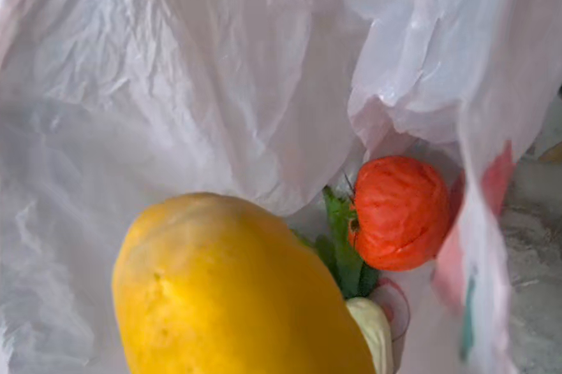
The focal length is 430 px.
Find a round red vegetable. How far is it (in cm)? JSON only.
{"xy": [399, 232], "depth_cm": 25.9}
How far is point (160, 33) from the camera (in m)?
0.16
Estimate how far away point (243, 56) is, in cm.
18.9
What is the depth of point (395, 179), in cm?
25.9
